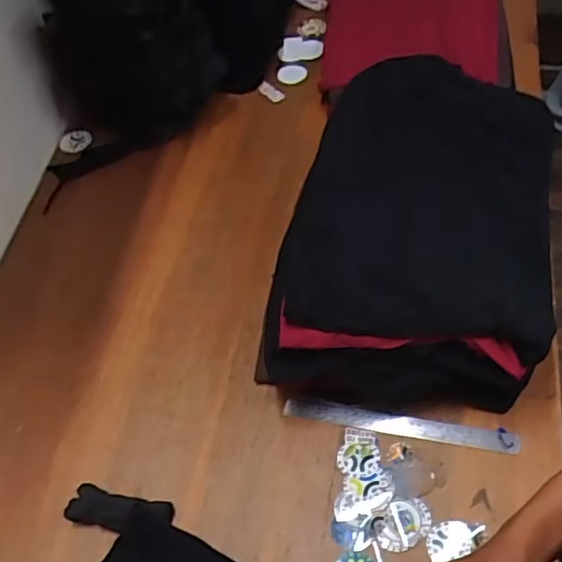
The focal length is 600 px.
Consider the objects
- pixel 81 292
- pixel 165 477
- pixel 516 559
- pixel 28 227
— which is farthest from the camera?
pixel 28 227

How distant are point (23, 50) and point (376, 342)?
0.828 meters

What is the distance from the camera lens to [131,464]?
820mm

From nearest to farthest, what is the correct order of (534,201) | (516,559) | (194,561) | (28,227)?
(516,559)
(194,561)
(534,201)
(28,227)

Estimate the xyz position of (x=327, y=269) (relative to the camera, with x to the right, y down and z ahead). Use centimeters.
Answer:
(6.5, -1.1, 82.7)

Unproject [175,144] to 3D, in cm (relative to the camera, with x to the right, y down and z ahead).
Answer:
(-17.9, -23.4, 121.9)

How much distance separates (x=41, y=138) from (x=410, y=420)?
2.714 ft

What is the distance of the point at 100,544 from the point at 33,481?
5.63 inches

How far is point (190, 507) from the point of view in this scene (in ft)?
2.507

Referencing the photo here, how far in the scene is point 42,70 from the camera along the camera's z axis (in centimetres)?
120.6

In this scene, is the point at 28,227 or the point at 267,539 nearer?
the point at 267,539

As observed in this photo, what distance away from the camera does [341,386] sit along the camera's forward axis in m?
0.781

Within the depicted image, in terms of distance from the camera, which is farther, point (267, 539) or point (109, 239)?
point (109, 239)

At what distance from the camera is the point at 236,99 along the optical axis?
1.274m

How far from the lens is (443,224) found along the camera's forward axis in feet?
2.939

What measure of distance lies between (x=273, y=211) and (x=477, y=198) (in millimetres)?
353

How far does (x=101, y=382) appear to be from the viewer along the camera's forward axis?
0.925m

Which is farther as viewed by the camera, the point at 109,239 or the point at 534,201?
the point at 109,239

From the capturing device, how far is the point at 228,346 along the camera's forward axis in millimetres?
916

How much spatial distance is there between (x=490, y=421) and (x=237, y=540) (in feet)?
1.197

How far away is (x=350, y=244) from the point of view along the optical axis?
873 mm

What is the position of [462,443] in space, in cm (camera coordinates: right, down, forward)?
(24.1, 21.6, 75.2)

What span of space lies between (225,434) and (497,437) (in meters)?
0.370
